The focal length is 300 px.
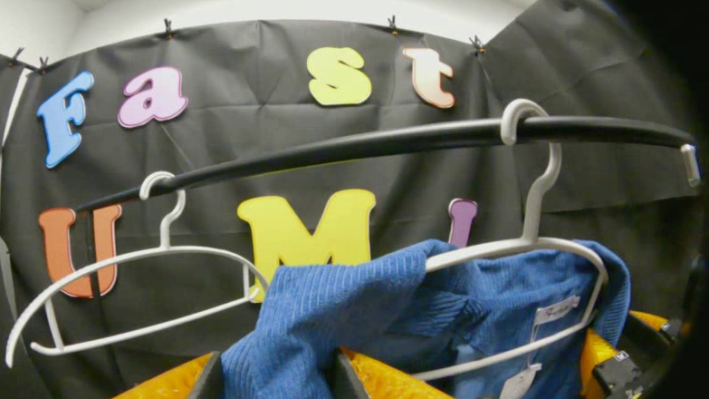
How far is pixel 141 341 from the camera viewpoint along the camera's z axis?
45.8 centimetres

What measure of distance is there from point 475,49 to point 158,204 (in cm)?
119.2

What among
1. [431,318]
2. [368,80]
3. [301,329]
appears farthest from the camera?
[368,80]

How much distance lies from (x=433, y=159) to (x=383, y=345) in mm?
657

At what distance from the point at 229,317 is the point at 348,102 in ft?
2.114

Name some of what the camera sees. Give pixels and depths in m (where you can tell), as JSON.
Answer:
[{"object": "empty white hanger", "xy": [133, 285]}, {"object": "black rail", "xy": [387, 140], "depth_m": 0.147}, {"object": "blue ribbed sweater", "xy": [495, 304], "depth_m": 0.146}]

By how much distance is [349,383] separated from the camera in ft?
0.306

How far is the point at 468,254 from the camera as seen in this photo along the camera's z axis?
0.131 meters

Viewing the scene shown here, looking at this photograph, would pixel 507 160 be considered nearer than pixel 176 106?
No

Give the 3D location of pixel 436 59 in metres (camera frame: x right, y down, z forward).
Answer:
(0.293, -0.500, 0.803)

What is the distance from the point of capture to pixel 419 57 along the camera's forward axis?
785 mm

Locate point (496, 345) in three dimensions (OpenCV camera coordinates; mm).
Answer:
(96, 94, 143)

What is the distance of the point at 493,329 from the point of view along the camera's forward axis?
143mm

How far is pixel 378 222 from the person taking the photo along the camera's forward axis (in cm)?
66.4

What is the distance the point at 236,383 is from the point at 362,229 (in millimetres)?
544

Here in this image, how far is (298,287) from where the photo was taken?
121mm

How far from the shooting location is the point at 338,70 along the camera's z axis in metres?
0.710

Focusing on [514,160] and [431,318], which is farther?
[514,160]
